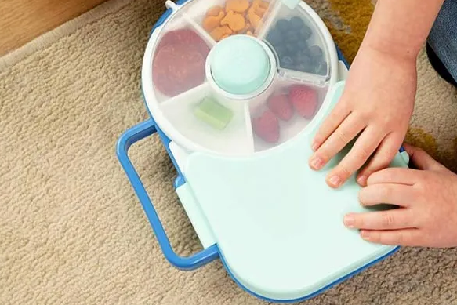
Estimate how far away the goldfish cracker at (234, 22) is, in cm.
72.9
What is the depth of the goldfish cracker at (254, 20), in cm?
73.4
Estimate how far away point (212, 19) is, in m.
0.731
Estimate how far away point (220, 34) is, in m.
0.729
